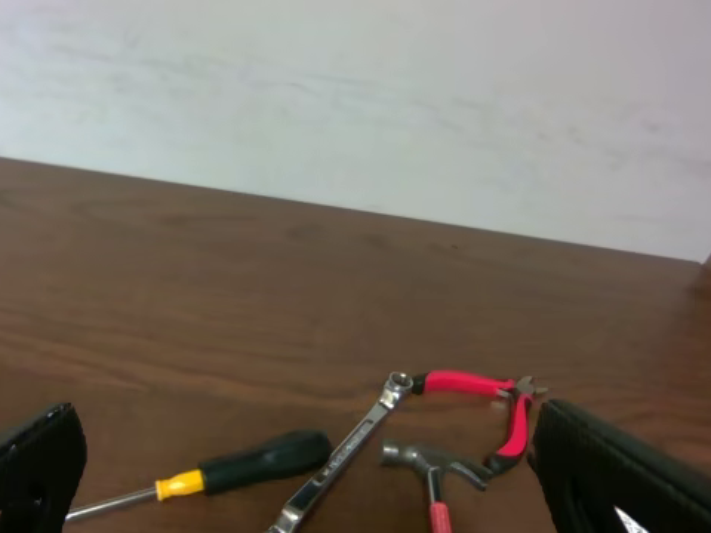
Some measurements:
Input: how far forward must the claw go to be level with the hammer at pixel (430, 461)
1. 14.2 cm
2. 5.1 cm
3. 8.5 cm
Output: 1
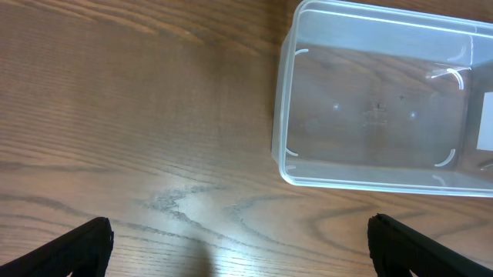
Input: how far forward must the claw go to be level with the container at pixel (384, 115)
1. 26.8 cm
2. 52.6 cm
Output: 1
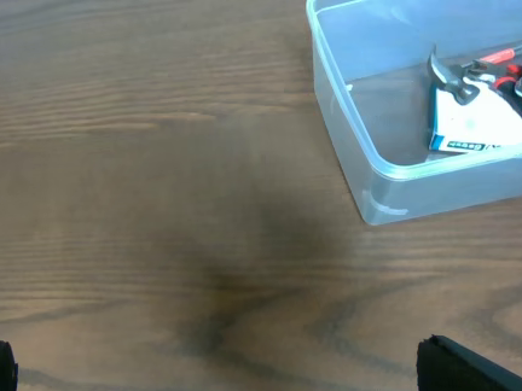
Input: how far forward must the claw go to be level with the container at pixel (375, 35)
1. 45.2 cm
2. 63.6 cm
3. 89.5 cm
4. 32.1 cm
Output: 4
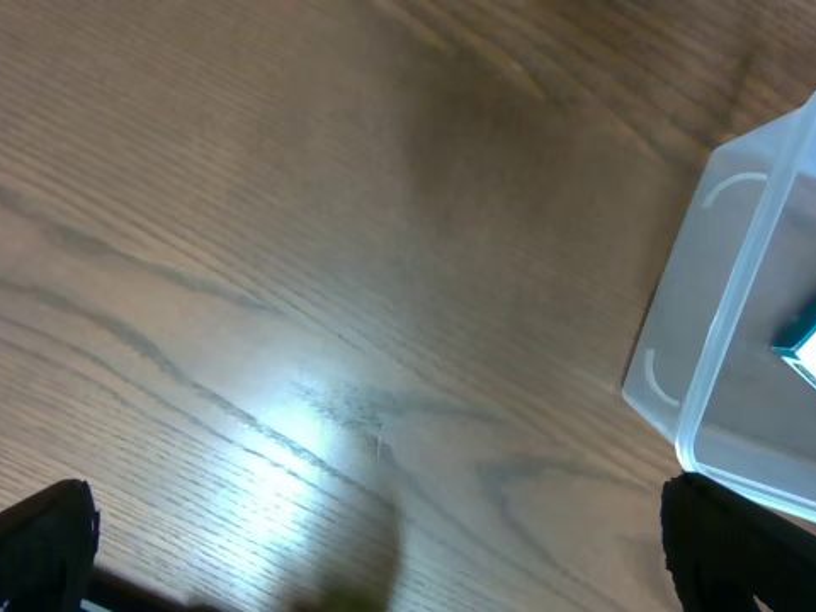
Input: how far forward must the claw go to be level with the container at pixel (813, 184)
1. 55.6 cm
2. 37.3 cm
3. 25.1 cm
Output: 3
